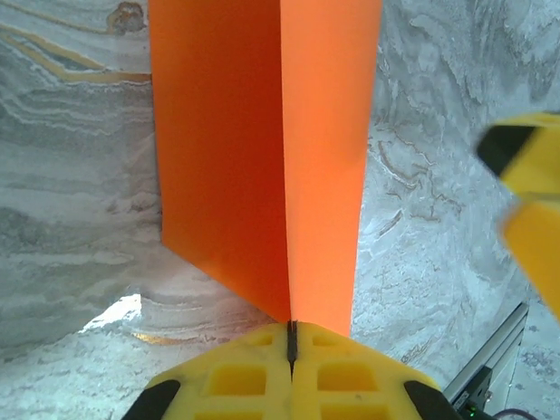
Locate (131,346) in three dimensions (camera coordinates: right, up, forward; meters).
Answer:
(-0.044, -0.041, 0.106)

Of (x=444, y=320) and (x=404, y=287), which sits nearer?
(x=404, y=287)

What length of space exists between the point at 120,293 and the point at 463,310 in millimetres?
330

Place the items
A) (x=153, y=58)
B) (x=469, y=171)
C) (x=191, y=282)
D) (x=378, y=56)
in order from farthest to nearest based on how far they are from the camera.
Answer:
(x=469, y=171)
(x=378, y=56)
(x=191, y=282)
(x=153, y=58)

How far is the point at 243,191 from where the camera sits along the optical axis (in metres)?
0.08

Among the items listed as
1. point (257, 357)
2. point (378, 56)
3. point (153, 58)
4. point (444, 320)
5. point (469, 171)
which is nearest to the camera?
point (257, 357)

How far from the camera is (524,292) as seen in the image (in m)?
0.54

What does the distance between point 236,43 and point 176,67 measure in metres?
0.02

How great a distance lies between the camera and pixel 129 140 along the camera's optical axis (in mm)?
93

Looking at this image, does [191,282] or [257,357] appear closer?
[257,357]

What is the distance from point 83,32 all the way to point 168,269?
0.07 metres

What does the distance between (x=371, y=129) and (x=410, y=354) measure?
18.2 cm

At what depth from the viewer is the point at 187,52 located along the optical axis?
0.271 feet

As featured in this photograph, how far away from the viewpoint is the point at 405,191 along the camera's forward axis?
0.667 feet

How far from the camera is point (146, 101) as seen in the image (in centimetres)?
9.4

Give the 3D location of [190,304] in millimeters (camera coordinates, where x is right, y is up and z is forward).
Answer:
(-29, -31, 117)

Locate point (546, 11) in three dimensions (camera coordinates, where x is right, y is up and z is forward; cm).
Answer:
(24.6, 18.3, 32.0)

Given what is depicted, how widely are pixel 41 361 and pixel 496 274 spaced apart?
431 millimetres

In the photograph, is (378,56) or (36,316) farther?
(378,56)

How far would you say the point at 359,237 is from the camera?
18.0 cm

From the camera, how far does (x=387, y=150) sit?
0.18 m

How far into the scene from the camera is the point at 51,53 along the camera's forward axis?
78 mm

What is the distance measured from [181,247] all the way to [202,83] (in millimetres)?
44
